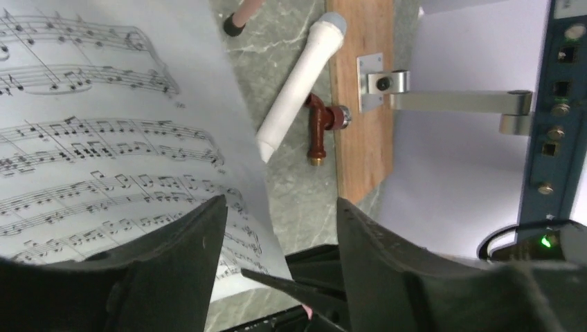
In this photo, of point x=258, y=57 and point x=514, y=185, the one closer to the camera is point x=258, y=57.
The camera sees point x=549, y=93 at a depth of 26.9 cm.
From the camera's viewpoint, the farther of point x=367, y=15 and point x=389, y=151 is point x=389, y=151.
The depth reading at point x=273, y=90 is 38.9 cm.
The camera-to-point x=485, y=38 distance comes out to 68.3 cm.
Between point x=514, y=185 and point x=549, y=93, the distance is 42.1 cm.
